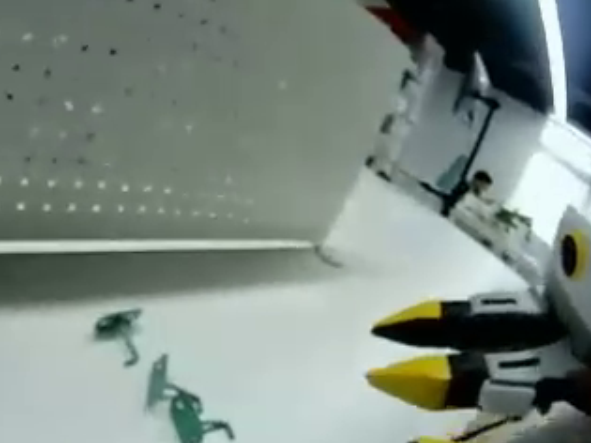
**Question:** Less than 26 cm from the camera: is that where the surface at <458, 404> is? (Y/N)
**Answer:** Y

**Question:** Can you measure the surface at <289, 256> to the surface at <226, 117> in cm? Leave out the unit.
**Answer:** 25.4

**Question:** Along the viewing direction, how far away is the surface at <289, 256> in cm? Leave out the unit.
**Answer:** 60.1

